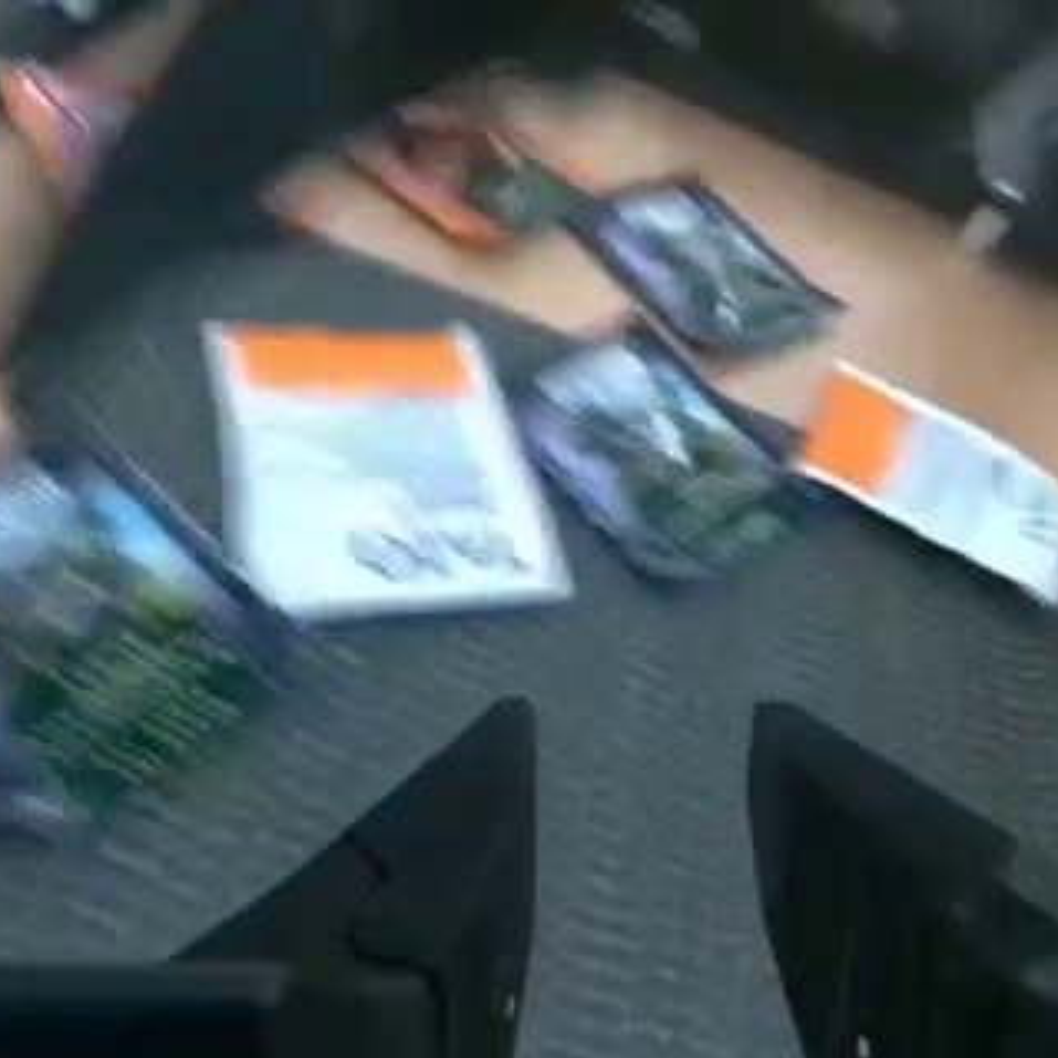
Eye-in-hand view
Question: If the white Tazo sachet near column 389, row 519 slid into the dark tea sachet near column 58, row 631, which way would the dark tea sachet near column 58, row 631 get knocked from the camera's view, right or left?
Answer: Left

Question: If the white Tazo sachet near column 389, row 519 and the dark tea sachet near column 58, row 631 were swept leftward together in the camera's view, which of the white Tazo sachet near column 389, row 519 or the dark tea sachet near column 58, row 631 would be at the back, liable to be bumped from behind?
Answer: The white Tazo sachet

